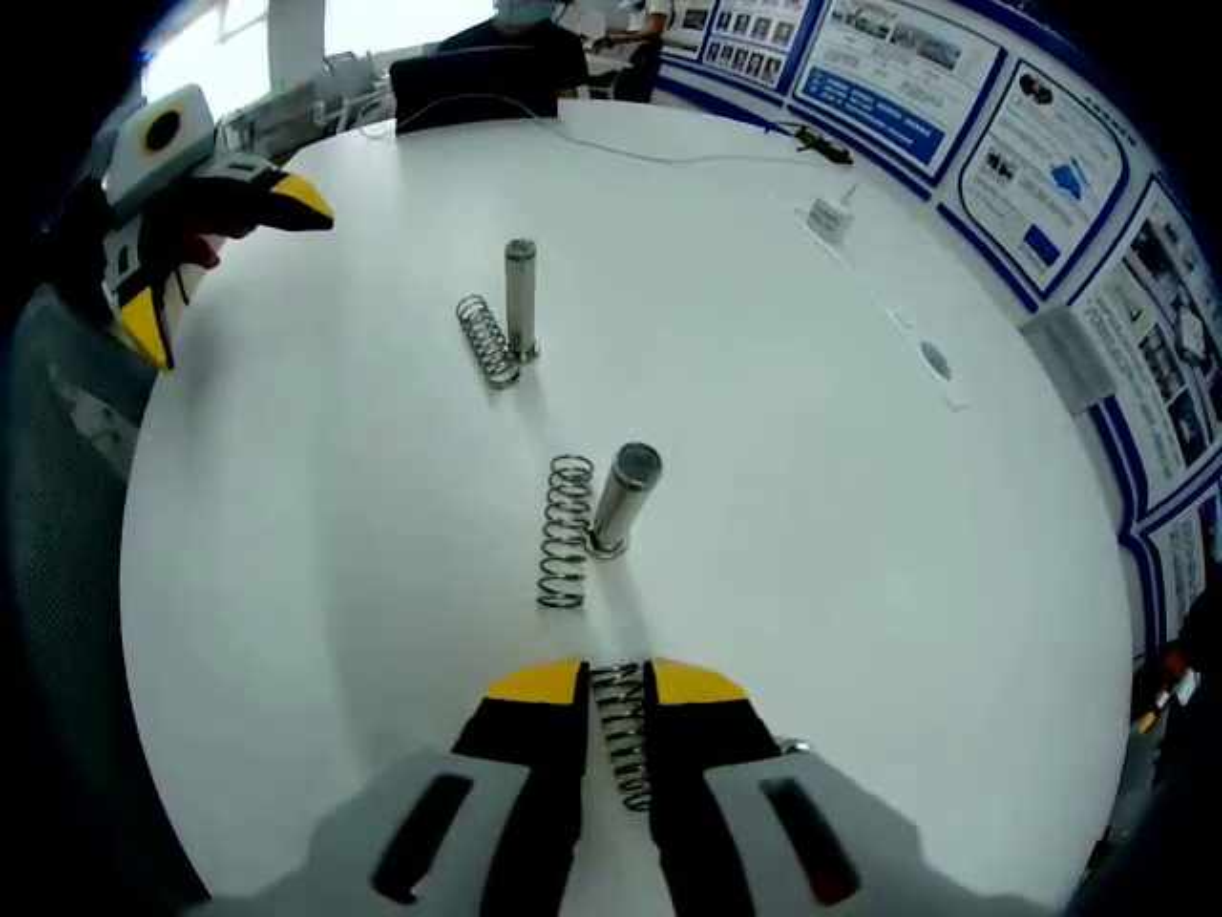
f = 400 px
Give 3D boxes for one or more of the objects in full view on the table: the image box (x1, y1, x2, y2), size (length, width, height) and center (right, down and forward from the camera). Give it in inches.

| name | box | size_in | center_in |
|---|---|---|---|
| metal pin | [588, 443, 663, 560] | [0.5, 0.5, 2.3] | [0.1, 0.7, 4.6] |

